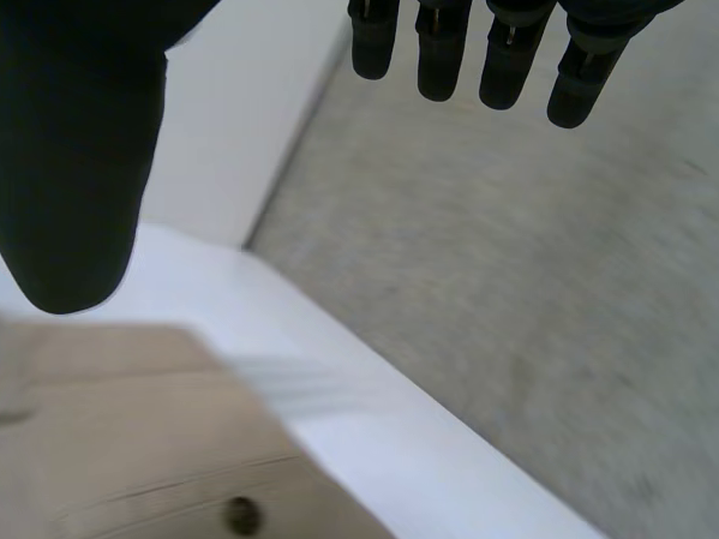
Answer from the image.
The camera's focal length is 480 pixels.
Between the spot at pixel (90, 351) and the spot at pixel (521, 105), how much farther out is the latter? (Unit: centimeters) 29.4
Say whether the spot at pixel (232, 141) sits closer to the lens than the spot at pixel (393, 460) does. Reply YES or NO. NO
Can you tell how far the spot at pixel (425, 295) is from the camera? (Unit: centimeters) 73.8
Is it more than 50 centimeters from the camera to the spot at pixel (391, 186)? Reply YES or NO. YES
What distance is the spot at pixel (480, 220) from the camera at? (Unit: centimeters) 70.3
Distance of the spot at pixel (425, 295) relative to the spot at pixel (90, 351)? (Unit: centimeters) 47.6
